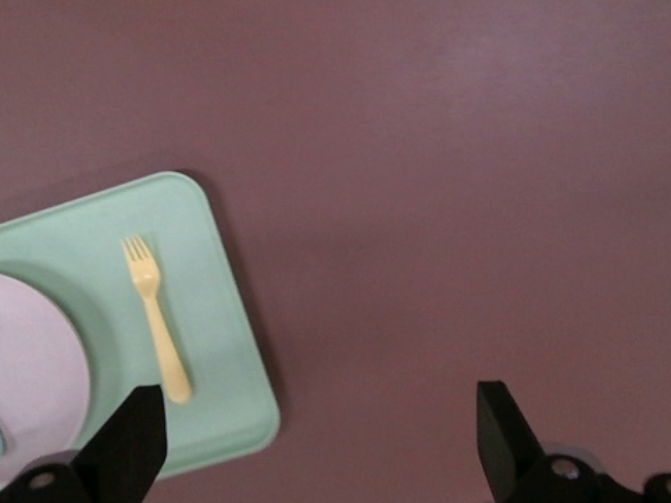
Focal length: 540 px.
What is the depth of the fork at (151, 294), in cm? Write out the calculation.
Physical span ≈ 15.6 cm
Endpoints: (134, 237), (184, 400)
Span in pixels = √((184 − 134)² + (400 − 237)²) = 170 px
Distance = focal length × physical span ÷ span in pixels = 540 × 15.6 ÷ 170 = 49.6 cm
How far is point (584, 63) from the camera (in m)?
0.452
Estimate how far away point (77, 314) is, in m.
0.488
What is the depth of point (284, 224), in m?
0.476
